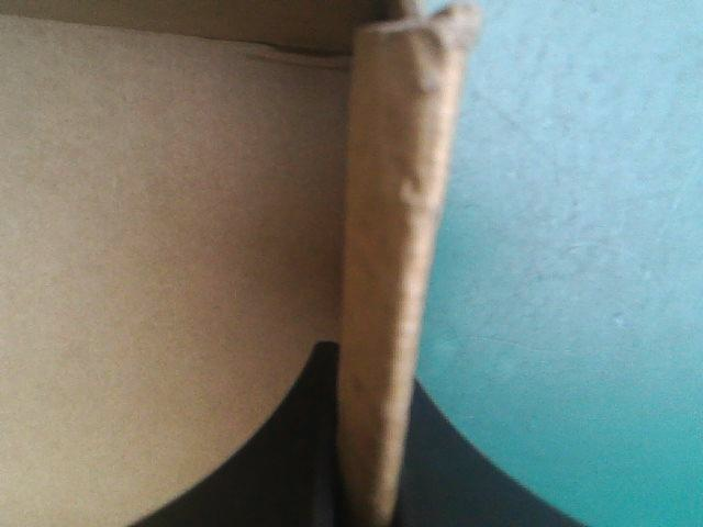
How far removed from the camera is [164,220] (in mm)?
157

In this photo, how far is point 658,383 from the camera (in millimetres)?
174

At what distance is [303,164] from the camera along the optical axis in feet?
0.50

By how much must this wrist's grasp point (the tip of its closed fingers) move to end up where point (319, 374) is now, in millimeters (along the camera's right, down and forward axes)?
(-7, -7, -22)

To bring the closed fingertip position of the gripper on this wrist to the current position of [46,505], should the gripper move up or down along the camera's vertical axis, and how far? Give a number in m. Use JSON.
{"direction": "down", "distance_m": 0.058}

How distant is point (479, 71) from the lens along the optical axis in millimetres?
151

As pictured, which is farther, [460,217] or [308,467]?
[460,217]

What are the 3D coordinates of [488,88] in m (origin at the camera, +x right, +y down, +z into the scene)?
(0.039, -0.042, 0.152)

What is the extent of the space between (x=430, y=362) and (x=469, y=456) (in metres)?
0.10

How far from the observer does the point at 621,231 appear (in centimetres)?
16.2

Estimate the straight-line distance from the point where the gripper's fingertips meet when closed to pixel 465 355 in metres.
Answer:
0.06

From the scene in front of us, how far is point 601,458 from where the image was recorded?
0.18 metres

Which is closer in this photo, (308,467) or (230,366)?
(308,467)

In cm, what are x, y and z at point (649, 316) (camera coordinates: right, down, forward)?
(9.2, 2.4, 16.8)

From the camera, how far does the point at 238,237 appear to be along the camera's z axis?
0.518 feet

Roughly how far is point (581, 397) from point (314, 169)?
0.11 meters

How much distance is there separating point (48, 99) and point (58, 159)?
0.053 feet

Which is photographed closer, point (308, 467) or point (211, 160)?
point (308, 467)

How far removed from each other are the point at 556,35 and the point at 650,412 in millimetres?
121

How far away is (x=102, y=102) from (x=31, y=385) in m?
0.09

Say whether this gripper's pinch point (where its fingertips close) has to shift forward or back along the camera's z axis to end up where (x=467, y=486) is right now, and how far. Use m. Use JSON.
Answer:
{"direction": "back", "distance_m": 0.054}

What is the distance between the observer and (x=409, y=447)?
0.257 ft

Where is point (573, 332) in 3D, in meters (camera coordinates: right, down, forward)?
(0.069, 0.029, 0.170)

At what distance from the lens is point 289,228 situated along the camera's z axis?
6.17 inches
